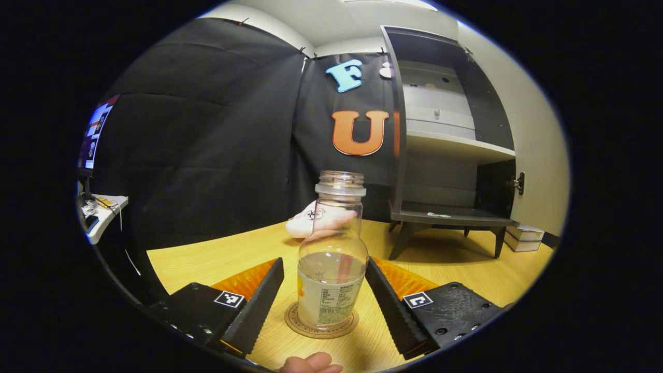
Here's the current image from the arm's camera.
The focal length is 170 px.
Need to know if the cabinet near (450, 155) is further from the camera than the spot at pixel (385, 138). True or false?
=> false
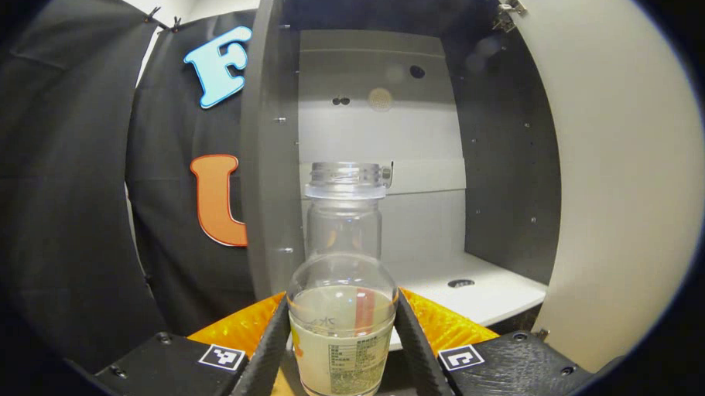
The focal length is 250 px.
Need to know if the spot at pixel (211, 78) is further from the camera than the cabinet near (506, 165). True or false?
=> true
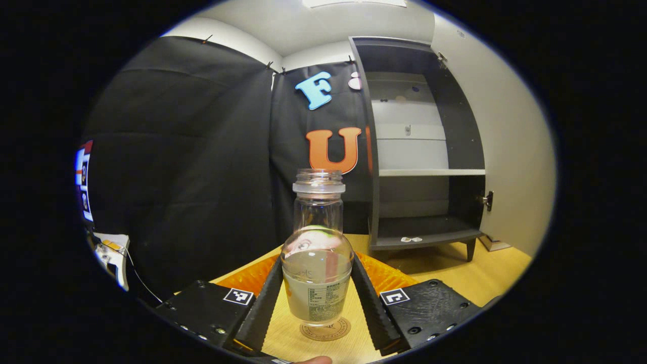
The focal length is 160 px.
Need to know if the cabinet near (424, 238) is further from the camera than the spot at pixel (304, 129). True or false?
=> false
